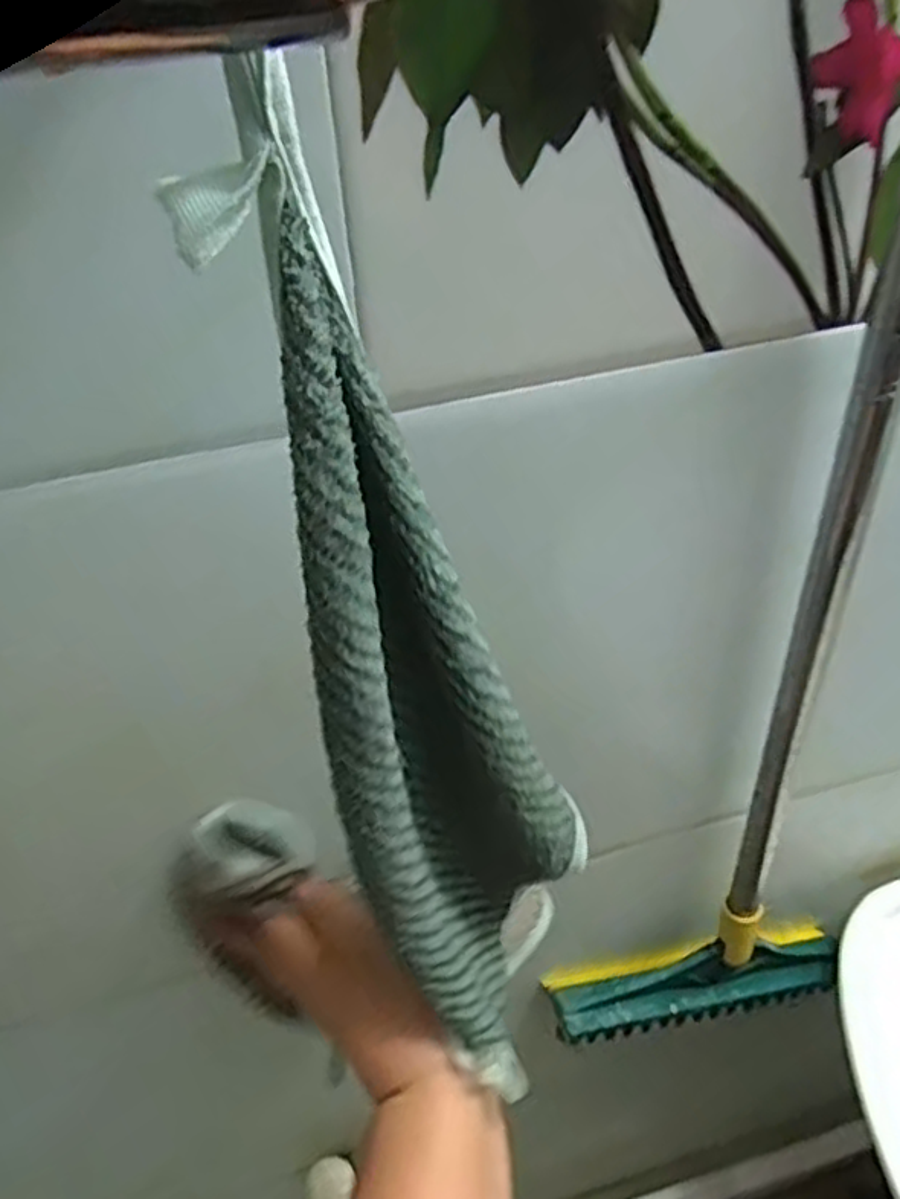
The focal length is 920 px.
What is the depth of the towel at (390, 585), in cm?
29.0
